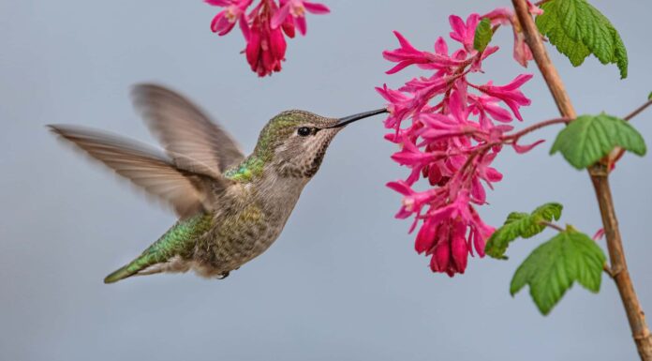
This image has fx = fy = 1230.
What is the Euclidean distance between the hummingbird seen at (211, 180) and the spot at pixel (444, 232)? Answer in a sentence.

A straight line from the hummingbird seen at (211, 180) to the spot at pixel (444, 232) would be 10.7 cm long.

distance camera the hummingbird seen at (211, 180)
Answer in a sentence.

The z-distance from the camera to the hummingbird seen at (211, 180) is 38.5 cm.

what depth is the spot at pixel (444, 232) at
Answer in a sentence.

Relative to the camera, the spot at pixel (444, 232) sits at a depth of 30.1 cm.

Depth to the spot at pixel (179, 130), please. Answer in a sentence.

From the look of it, the spot at pixel (179, 130) is 40.2 cm from the camera.

I'm checking: the spot at pixel (221, 254) further than 20 cm from the camera?

Yes.

Any idea how far the spot at pixel (135, 152) is from the spot at pixel (221, 254)? Answer in a sentence.

distance from the spot at pixel (135, 152) to the spot at pixel (221, 254) is roughly 4.9 cm

How far is the spot at pixel (135, 152) from me, looking through this camera? Answer in a sentence.

From the lens, the spot at pixel (135, 152) is about 35.8 cm away.

